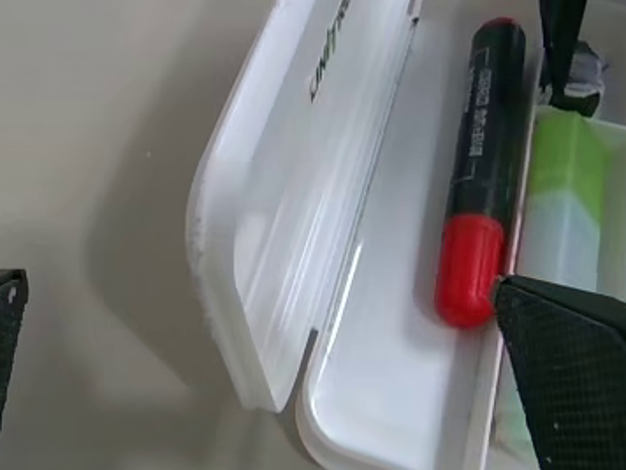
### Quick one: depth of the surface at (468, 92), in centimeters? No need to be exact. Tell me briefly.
The surface at (468, 92) sits about 25 cm away.

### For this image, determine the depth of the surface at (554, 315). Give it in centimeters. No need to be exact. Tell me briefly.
Close to 9 cm.

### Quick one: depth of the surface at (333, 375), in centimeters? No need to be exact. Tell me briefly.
It's roughly 20 cm from the lens.

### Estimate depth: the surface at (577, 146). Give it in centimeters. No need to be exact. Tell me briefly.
It's 23 cm away.

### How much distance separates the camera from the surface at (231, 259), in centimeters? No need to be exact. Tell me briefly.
The depth is 12 cm.

